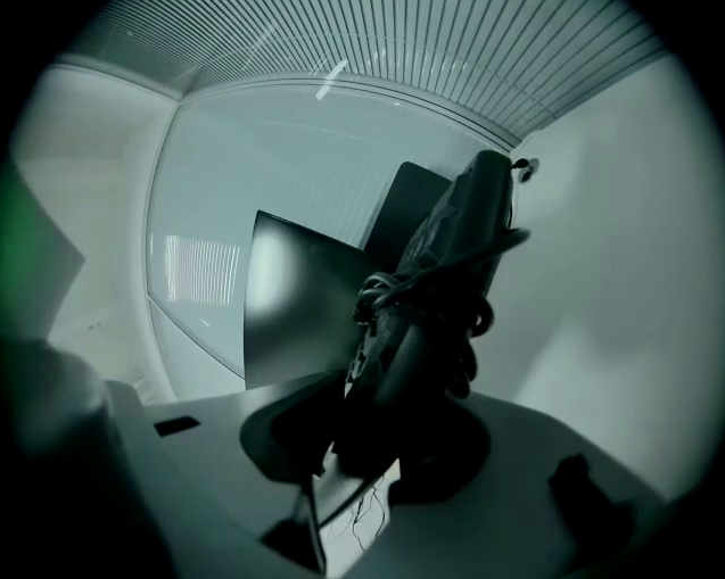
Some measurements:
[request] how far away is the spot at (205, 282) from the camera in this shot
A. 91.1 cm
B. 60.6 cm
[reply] B
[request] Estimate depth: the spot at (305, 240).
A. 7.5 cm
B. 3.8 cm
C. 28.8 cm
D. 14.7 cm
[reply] C
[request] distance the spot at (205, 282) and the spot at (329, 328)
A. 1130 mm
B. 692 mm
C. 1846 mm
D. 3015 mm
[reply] B
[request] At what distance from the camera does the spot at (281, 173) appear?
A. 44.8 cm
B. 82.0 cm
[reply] A
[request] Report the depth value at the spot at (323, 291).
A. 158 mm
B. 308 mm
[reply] B
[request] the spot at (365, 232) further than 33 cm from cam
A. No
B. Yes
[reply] B
